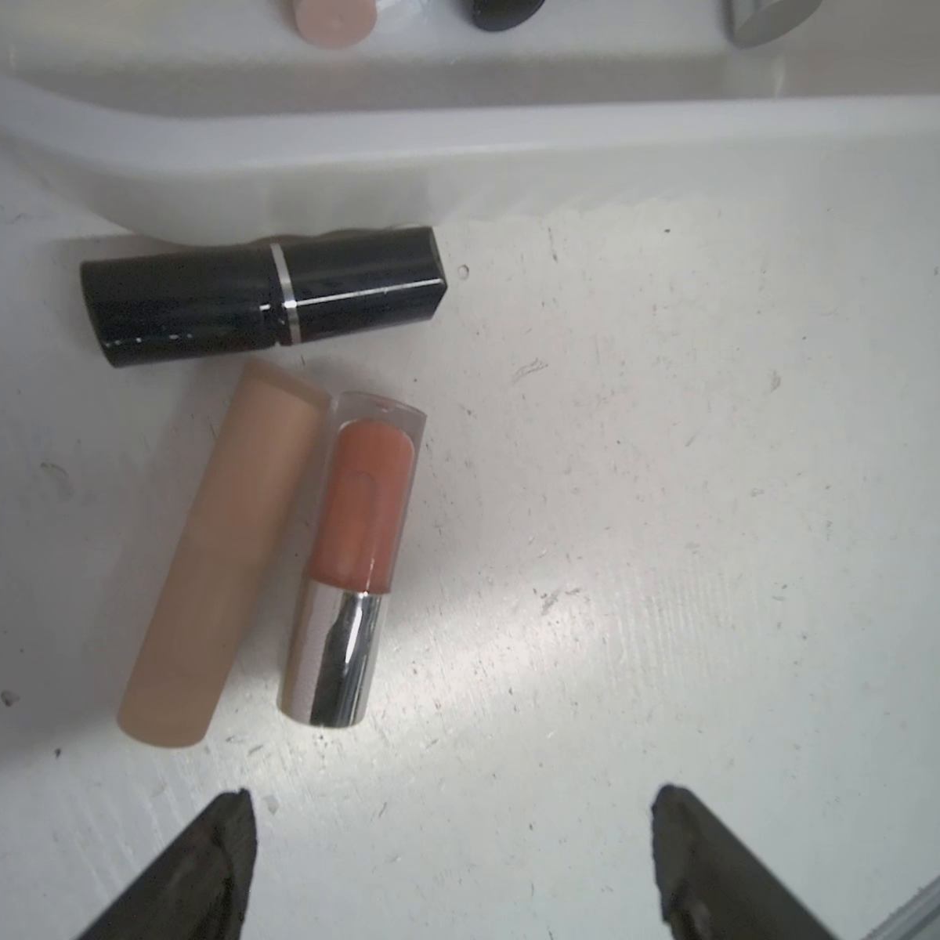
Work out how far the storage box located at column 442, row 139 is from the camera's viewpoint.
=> 8.3 cm
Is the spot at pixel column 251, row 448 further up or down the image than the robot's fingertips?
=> up
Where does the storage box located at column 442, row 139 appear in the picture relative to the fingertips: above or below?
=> above
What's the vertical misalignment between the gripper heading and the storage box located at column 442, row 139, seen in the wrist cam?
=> 9.9 cm up
